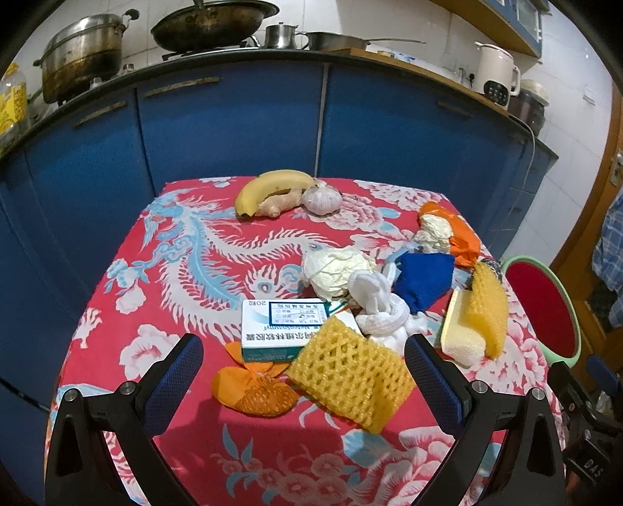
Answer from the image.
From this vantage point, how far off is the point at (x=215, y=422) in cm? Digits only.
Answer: 14.0
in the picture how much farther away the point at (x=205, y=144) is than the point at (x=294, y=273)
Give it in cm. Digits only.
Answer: 16.5
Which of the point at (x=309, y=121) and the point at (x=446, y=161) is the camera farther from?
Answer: point at (x=446, y=161)
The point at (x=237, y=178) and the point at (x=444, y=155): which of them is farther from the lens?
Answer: point at (x=444, y=155)
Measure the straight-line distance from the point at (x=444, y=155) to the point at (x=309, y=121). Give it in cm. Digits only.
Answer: 40.9
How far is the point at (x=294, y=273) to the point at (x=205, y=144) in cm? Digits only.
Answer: 36.1
